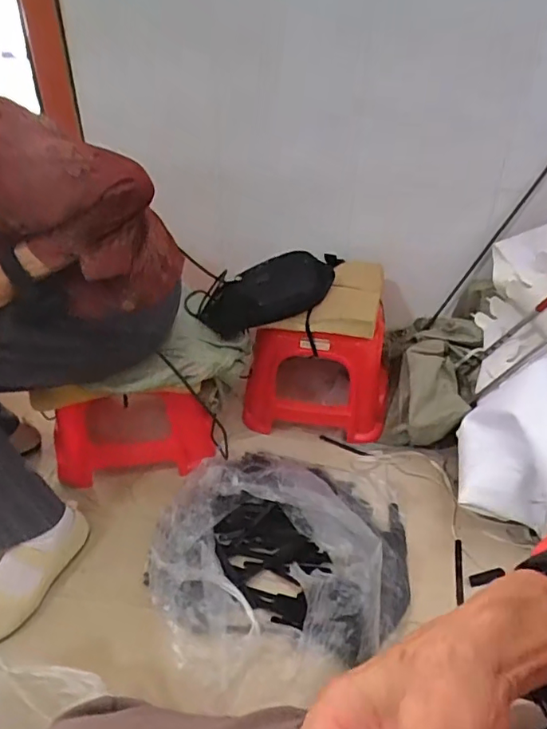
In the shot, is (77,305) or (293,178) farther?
(293,178)

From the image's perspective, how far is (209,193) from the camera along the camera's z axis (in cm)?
136.9

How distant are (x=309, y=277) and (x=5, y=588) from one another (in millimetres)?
793

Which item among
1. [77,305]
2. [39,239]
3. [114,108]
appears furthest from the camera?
[114,108]

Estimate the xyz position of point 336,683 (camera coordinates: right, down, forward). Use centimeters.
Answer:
(2.7, 13.9, 23.3)

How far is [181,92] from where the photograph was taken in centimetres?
96.0

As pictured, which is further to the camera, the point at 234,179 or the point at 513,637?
the point at 234,179

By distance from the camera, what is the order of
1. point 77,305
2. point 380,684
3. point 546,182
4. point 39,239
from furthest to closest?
1. point 546,182
2. point 77,305
3. point 39,239
4. point 380,684

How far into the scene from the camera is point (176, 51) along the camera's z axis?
865 millimetres

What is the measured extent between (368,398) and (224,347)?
0.35 meters

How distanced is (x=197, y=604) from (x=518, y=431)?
0.64 metres

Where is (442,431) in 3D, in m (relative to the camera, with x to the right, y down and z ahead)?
(0.351, 0.140, 1.113)

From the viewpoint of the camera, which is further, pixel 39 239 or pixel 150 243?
pixel 150 243

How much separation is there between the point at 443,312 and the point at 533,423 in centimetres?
51.3

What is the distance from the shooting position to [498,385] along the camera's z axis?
43.72 inches

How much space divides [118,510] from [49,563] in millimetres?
183

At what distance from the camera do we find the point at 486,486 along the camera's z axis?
934 mm

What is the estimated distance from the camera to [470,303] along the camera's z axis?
1307 millimetres

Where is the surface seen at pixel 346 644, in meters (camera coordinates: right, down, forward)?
(0.097, 0.372, 0.710)

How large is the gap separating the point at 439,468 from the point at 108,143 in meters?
1.02

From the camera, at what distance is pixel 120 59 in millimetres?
1026

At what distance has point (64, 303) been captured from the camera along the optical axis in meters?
0.73

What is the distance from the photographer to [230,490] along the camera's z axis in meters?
0.92
